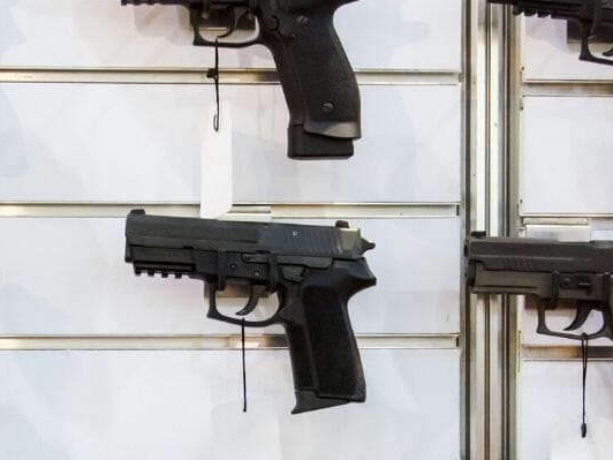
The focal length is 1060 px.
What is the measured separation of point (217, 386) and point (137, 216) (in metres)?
0.48

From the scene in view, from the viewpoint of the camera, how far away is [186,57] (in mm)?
2628

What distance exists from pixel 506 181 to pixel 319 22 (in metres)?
0.61

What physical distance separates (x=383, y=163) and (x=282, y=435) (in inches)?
28.4

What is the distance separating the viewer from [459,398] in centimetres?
265

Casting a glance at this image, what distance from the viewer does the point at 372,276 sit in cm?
250

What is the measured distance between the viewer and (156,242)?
2438 millimetres

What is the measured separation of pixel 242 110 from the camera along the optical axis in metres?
2.63

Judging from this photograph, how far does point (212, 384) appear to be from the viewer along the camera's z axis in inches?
103

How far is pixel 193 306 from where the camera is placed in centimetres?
263

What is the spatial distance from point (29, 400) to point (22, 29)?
91 centimetres

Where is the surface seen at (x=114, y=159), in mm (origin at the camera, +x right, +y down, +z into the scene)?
(-469, -171, 2622)

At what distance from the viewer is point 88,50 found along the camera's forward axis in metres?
2.63

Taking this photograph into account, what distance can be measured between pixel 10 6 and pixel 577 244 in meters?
1.49

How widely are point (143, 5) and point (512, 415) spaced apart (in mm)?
1371

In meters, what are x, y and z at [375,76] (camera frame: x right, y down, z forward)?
(0.17, -0.38, 2.64)

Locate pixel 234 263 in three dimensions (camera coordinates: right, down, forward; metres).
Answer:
(-0.17, 0.08, 2.46)

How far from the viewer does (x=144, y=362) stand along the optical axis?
262 centimetres
